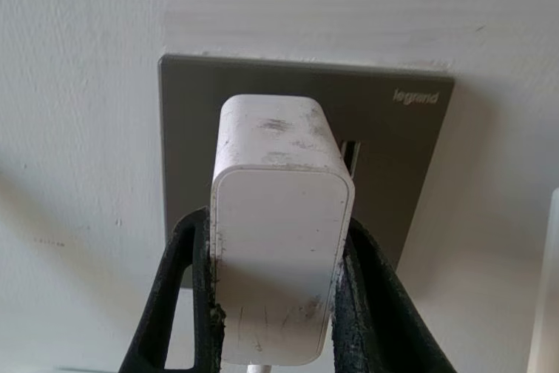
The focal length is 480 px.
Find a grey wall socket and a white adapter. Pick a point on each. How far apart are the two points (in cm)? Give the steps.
Grey wall socket: pixel (404, 145), depth ≈ 14.8 cm
White adapter: pixel (281, 234), depth ≈ 10.4 cm
Difference in the image plane ≈ 5.2 cm
Depth difference = 14.8 - 10.4 = 4.4 cm
Straight-line distance = √(difference in the image plane² + depth difference²) = √(5.2² + 4.4²) = 6.8 cm
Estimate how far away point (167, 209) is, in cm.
16.4
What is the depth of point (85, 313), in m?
0.204
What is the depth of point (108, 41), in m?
0.146
